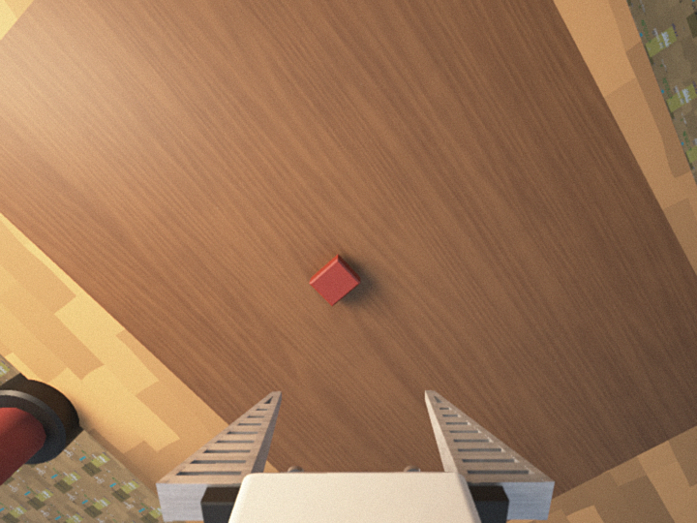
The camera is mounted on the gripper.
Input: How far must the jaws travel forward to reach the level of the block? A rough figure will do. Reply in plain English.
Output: 13 cm forward.
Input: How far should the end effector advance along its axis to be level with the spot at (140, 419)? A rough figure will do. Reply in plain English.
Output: Looks like 15 cm.
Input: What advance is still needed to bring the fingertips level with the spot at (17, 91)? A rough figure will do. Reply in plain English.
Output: Approx. 15 cm.
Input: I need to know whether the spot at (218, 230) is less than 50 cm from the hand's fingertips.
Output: yes
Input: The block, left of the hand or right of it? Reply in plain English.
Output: Left, as far as I can tell.
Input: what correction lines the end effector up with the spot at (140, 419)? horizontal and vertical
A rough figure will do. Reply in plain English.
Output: I'd say 22 cm left and 15 cm down.
